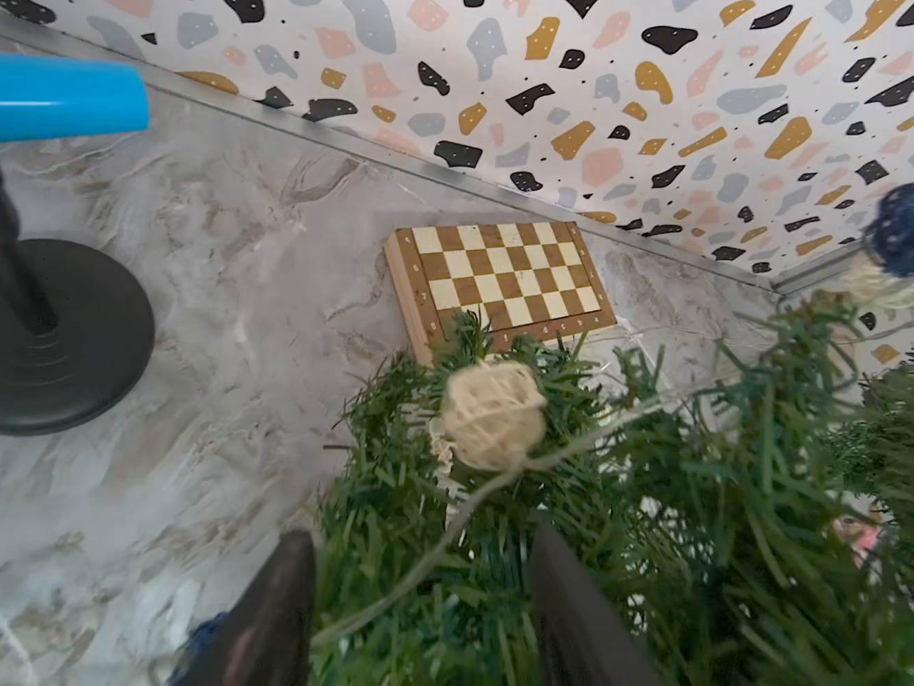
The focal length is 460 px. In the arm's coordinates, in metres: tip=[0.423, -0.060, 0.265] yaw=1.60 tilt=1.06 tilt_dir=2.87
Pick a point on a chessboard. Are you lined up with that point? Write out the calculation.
Chessboard: at (514, 273)
Where the gripper would land if lowered straight down: (240, 564)
Offset right in the picture ≈ 0.208 m
Offset up in the picture ≈ 0.233 m
Picture right, in the arm's axes = (cos(yaw), sin(yaw)) = (cos(1.60), sin(1.60)) = (-0.029, 1.000)
Picture up, in the arm's axes = (-sin(yaw), cos(yaw)) = (-1.000, -0.029)
Move = offset right * picture right + offset up * picture up = 0.208 * (-0.029, 1.000) + 0.233 * (-1.000, -0.029) = (-0.239, 0.201) m
Goal = tip + move = (0.423, -0.060) + (-0.239, 0.201) = (0.184, 0.141) m
Length of the move = sqrt((-0.239)^2 + 0.201^2) = 0.312 m
Lined up (within 0.02 m)? 0.312 >= 0.02, so no
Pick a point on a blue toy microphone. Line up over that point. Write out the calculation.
Blue toy microphone: at (31, 342)
Where the gripper would land if lowered straight down: (240, 564)
Offset right in the picture ≈ -0.139 m
Offset up in the picture ≈ 0.105 m
Picture right, in the arm's axes = (cos(yaw), sin(yaw)) = (cos(1.60), sin(1.60)) = (-0.029, 1.000)
Picture up, in the arm's axes = (-sin(yaw), cos(yaw)) = (-1.000, -0.029)
Move = offset right * picture right + offset up * picture up = -0.139 * (-0.029, 1.000) + 0.105 * (-1.000, -0.029) = (-0.101, -0.142) m
Goal = tip + move = (0.423, -0.060) + (-0.101, -0.142) = (0.322, -0.202) m
Length of the move = sqrt((-0.101)^2 + (-0.142)^2) = 0.174 m
Lined up already (within 0.02 m)? 0.174 >= 0.02, so no
